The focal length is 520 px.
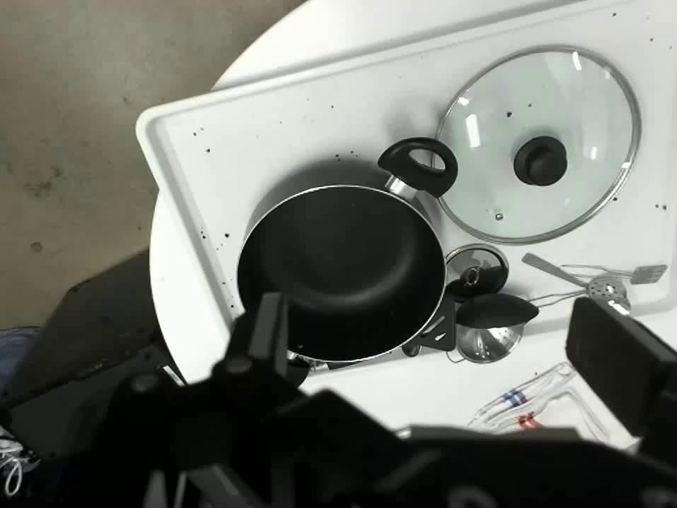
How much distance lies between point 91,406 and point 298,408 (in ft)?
4.222

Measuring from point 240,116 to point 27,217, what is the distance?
1.121 m

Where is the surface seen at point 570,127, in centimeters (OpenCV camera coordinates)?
(28.1, -15.3, 63.2)

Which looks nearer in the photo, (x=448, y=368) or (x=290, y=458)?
(x=290, y=458)

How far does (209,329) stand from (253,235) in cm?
22.6

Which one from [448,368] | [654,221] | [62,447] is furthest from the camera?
[62,447]

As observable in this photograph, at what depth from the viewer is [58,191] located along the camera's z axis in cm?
139.2

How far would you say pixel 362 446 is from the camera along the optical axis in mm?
85

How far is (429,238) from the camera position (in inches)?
25.13

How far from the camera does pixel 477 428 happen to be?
2.982 feet

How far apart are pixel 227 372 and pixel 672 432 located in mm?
85

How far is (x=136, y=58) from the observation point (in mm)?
1222

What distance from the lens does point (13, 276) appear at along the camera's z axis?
1.533m

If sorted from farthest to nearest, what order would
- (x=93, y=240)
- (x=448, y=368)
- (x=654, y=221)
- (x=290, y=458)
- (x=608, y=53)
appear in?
(x=93, y=240), (x=448, y=368), (x=654, y=221), (x=608, y=53), (x=290, y=458)

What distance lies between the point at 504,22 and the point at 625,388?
50.6cm

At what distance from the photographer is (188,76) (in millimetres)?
1250

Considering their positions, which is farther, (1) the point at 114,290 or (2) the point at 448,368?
(1) the point at 114,290

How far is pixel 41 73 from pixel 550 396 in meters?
1.310

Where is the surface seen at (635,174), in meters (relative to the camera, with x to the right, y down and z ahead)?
(0.380, -0.101, 0.669)

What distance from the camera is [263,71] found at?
0.585m

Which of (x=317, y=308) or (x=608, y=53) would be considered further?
(x=317, y=308)

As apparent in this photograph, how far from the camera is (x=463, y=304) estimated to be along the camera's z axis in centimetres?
74.7

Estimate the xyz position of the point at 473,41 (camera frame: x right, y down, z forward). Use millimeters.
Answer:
(149, -236, 577)
